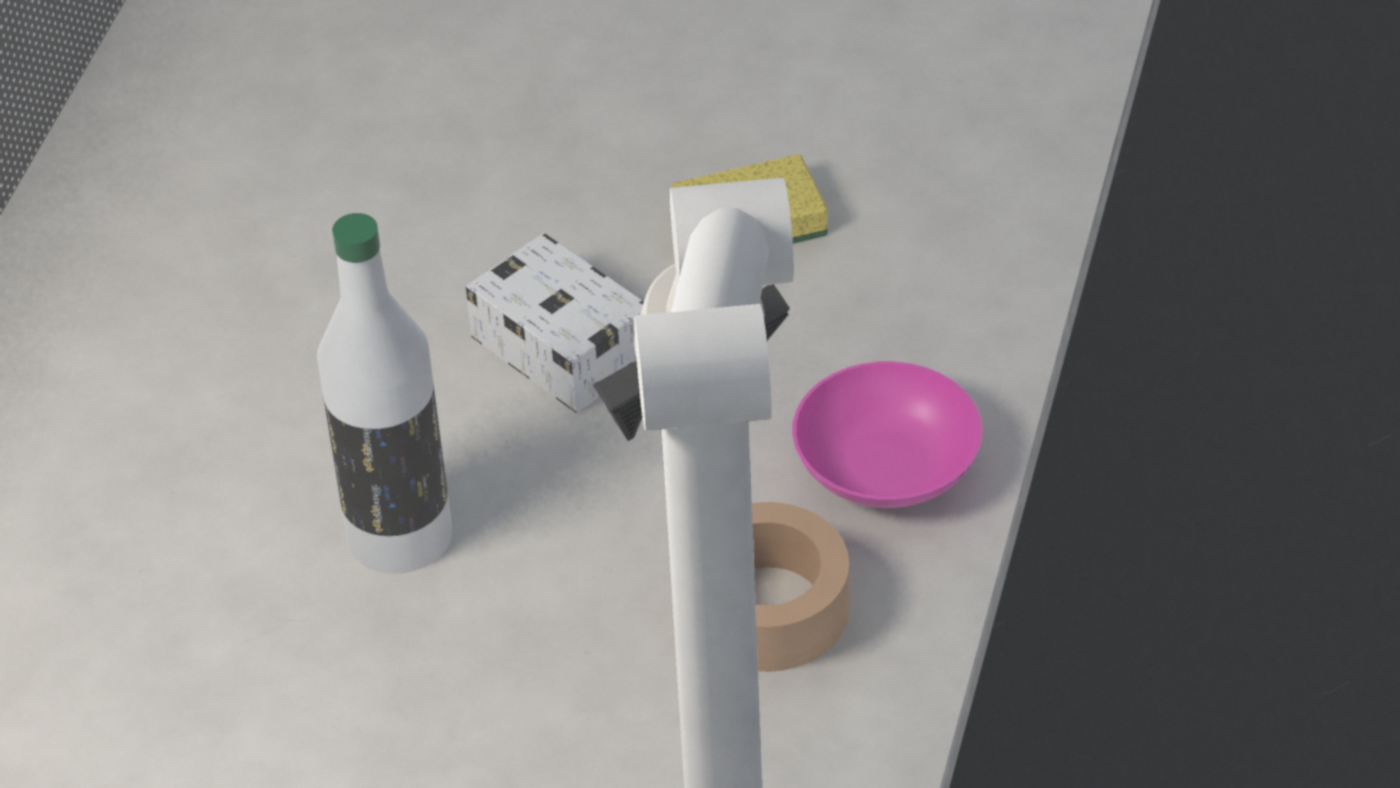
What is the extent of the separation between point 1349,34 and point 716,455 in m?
2.384

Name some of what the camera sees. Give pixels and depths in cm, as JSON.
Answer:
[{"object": "box", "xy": [554, 320], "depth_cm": 256.9}]

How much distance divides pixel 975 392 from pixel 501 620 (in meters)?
0.402

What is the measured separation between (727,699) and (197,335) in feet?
2.941

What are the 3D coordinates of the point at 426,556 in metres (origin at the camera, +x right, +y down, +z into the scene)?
(-0.194, 0.115, 2.474)

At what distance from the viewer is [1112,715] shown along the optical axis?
10.815 feet

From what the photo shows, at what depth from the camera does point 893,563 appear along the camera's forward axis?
2.467 metres

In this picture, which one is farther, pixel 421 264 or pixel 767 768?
pixel 421 264

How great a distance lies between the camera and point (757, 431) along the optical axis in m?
2.561

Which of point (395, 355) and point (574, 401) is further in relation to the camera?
point (574, 401)

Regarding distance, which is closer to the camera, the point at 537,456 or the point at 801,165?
the point at 537,456

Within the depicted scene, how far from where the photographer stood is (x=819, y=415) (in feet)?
8.338

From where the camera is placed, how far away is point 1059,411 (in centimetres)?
357.3

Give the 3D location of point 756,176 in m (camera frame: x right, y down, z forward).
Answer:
(0.044, -0.169, 2.709)

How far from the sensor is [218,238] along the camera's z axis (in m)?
2.725

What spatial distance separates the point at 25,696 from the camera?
241.1cm

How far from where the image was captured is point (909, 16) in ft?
9.454

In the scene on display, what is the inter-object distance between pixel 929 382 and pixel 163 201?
0.643 meters
